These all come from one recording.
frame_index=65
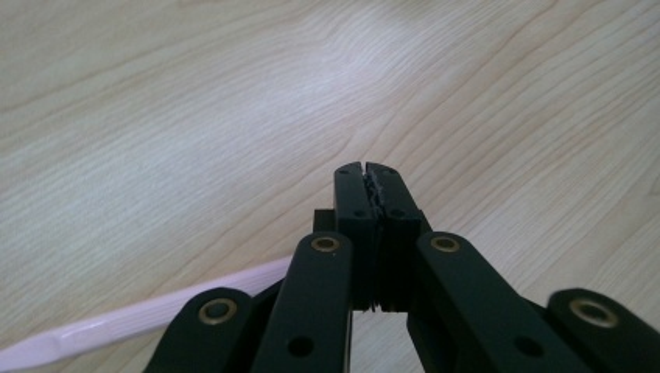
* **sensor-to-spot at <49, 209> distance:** 0.137 m
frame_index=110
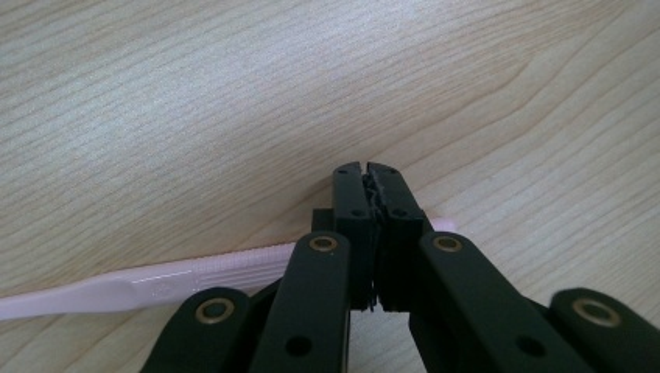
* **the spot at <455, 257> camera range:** 0.069 m
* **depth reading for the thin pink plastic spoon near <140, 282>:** 0.105 m
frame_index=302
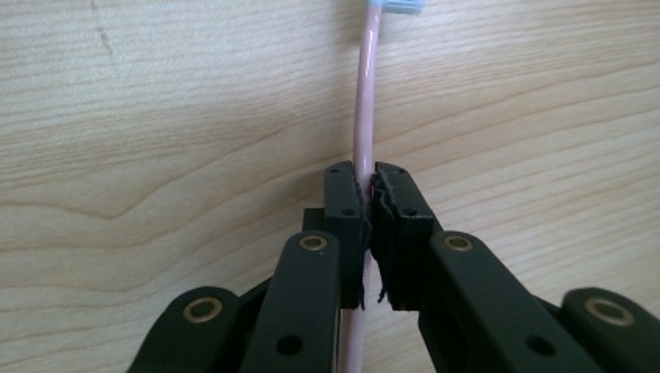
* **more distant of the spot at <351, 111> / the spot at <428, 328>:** the spot at <351, 111>
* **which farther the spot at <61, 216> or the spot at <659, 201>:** the spot at <659, 201>
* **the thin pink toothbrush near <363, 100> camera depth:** 0.101 m
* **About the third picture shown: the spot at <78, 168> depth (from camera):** 0.099 m
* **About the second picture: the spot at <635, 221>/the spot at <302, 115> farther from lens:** the spot at <635, 221>
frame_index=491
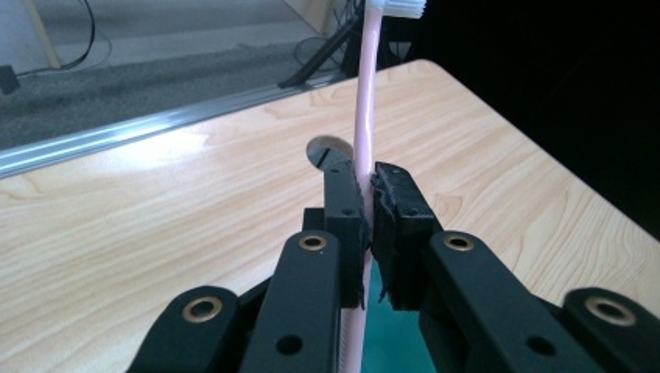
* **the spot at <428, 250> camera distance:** 0.073 m
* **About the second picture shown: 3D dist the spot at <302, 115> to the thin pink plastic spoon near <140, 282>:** 0.073 m
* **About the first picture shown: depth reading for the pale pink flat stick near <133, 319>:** 0.140 m
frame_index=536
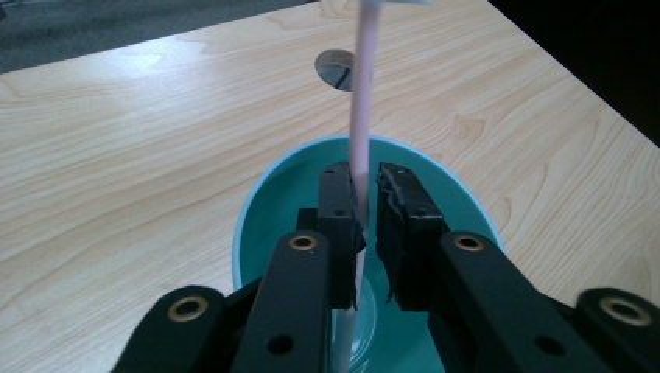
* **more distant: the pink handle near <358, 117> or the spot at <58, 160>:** the spot at <58, 160>
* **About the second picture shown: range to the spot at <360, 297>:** 0.082 m
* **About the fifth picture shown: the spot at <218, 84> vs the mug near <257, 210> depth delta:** 0.137 m
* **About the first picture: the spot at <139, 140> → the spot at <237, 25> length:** 0.070 m
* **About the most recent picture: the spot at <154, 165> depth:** 0.204 m
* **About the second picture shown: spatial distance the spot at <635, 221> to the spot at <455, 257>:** 0.114 m
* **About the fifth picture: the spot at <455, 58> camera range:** 0.337 m
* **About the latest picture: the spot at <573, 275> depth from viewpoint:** 0.241 m
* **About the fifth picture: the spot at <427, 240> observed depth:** 0.076 m
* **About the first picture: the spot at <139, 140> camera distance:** 0.146 m
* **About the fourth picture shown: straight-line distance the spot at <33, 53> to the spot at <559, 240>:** 1.591 m
